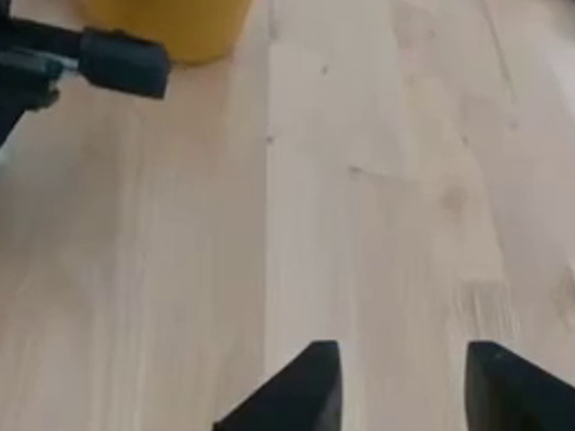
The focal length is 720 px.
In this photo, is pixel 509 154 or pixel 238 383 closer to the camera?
pixel 238 383

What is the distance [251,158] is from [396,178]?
0.087 m

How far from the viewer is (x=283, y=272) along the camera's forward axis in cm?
34.8

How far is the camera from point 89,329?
0.297m

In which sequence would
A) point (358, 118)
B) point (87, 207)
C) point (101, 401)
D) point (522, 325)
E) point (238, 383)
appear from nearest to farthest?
point (101, 401)
point (238, 383)
point (87, 207)
point (522, 325)
point (358, 118)

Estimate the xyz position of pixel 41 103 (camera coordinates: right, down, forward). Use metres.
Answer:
(-0.093, -0.042, 0.282)

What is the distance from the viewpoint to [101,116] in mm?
376

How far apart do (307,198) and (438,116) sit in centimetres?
13.6

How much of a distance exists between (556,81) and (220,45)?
0.280 m

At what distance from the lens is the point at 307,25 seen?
0.492 m

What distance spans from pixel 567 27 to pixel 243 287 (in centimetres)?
43.9

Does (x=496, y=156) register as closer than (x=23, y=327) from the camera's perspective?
No

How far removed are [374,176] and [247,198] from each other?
0.083 metres

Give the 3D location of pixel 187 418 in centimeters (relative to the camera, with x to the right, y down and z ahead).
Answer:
(-3.9, 8.1, 28.5)

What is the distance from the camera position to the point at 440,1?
579mm

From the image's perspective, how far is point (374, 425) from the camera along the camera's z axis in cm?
30.9

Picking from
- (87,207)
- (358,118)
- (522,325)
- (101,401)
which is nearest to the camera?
(101,401)

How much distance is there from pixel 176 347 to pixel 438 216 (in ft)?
0.584

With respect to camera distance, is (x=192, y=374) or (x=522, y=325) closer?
(x=192, y=374)

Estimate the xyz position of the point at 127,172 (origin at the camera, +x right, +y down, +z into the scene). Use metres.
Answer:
(-0.078, -0.021, 0.358)

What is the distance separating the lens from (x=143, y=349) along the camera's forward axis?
299 millimetres

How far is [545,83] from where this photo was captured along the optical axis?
1.800ft

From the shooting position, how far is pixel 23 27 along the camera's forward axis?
285 millimetres
